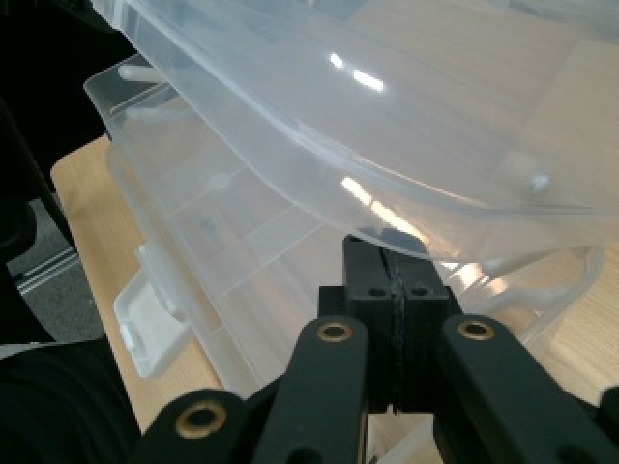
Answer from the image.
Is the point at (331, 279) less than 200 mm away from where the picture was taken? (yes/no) No.
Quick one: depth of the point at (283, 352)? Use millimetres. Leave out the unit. 294
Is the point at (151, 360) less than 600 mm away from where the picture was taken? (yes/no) Yes.
